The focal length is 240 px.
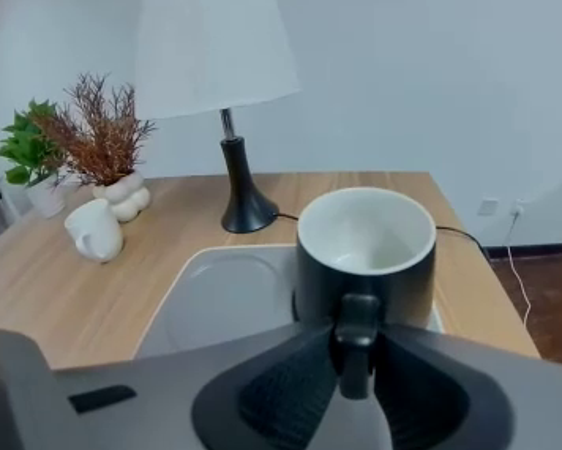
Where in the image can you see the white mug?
(93, 228)

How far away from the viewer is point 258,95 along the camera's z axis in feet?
0.734

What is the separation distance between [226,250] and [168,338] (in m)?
0.146

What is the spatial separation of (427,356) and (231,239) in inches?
13.51

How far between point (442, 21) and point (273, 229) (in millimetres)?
862

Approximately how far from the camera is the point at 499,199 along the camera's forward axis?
0.787 m

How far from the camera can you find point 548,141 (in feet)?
1.809

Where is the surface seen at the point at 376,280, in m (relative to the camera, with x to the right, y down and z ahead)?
(0.041, 0.025, 0.098)

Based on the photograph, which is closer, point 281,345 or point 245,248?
point 281,345

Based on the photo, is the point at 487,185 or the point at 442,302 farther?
the point at 487,185

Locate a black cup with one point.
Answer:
(367, 253)

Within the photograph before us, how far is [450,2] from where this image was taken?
1.479 ft

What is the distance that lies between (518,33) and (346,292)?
1.072 metres

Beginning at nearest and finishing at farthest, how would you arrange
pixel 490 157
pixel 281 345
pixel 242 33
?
pixel 281 345 → pixel 242 33 → pixel 490 157

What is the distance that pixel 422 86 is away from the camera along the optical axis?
0.654 m

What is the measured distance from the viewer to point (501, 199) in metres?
0.784

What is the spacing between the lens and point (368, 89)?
0.729 meters

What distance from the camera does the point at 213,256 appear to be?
1.171ft

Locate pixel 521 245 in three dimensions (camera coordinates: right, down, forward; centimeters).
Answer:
(129.0, 14.7, 87.6)

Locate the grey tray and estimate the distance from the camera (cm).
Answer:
[217,297], 29.4 cm
